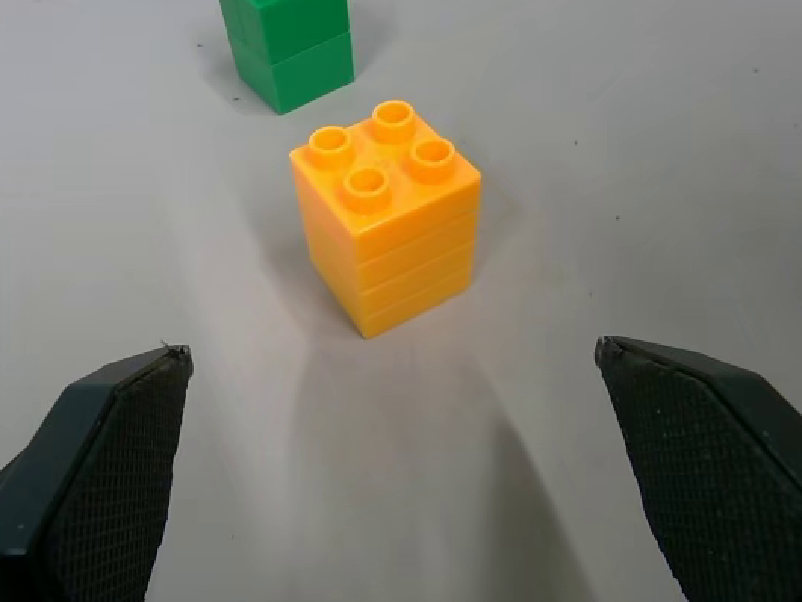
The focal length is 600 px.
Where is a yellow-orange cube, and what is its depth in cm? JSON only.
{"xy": [385, 189], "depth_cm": 12.5}
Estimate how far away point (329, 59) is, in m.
0.200
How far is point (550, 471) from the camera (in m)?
0.126
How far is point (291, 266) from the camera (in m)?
0.167
